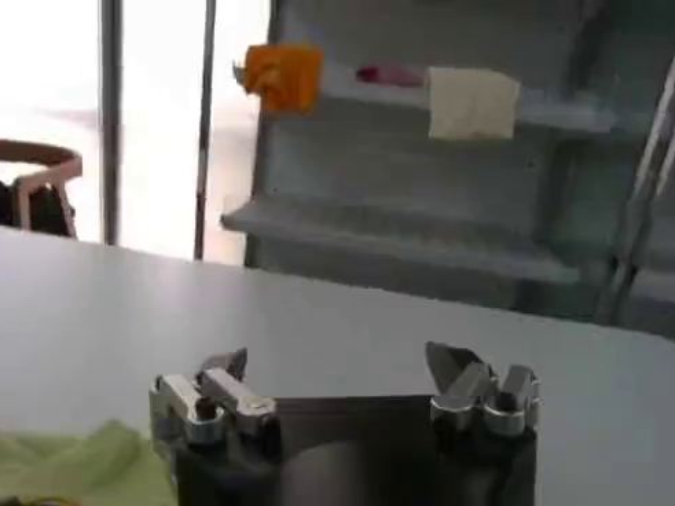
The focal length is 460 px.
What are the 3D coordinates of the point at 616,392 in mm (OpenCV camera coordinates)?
(272, 136, 442)

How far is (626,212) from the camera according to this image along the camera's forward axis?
3.189 ft

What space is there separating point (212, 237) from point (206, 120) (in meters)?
0.804

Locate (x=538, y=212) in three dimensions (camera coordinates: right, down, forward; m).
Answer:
(0.628, -0.127, 1.436)

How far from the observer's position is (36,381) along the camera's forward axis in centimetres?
33.4

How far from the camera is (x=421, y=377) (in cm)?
41.9

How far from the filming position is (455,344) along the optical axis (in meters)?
0.493

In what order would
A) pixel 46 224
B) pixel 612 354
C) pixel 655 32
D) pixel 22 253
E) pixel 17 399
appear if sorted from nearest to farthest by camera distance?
1. pixel 17 399
2. pixel 612 354
3. pixel 22 253
4. pixel 655 32
5. pixel 46 224

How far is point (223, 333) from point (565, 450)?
1.025ft

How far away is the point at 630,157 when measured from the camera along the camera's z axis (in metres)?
1.314

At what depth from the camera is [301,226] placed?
3.886 feet

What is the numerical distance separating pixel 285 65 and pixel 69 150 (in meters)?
1.181

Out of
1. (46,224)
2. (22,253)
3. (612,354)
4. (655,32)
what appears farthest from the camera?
(46,224)

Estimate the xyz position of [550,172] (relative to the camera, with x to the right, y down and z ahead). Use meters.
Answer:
(0.649, -0.245, 1.398)

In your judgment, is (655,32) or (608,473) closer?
(608,473)

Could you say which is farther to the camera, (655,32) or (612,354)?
(655,32)

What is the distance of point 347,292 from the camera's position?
601 mm

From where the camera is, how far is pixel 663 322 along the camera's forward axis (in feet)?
4.601

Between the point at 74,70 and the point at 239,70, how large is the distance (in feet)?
3.571

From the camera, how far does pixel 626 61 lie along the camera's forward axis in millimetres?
1274

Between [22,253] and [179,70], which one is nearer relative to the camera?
[22,253]

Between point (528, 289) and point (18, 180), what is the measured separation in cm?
164.9

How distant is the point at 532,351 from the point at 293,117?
3.795 feet
